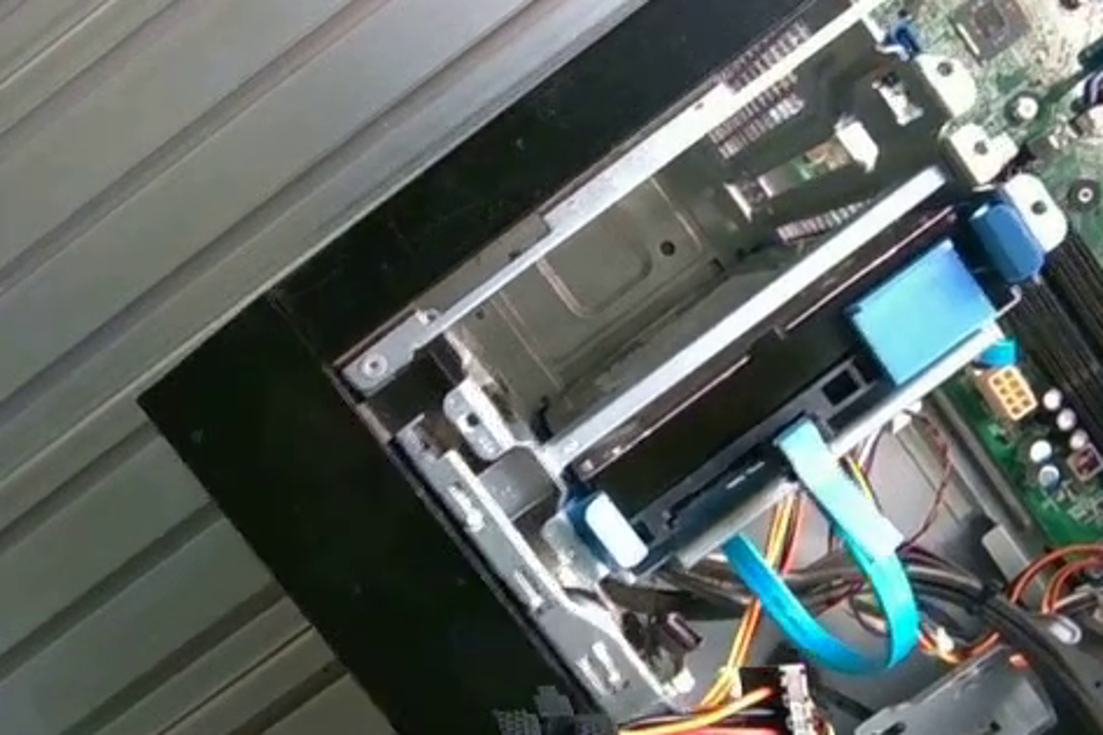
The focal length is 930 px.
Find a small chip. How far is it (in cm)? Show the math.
Location: (989, 24)
Edge pixels: (963, 40), (1017, 4)
Size in the image = sqrt((1017 - 963)^2 + (40 - 4)^2) = 65 px
Physical size ≈ 2.3 cm
Depth = focal length * physical size / size in the image = 930 * 2.3 / 65 = 32.9 cm
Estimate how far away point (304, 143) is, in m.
0.351
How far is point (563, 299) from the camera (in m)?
0.351
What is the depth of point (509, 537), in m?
0.190
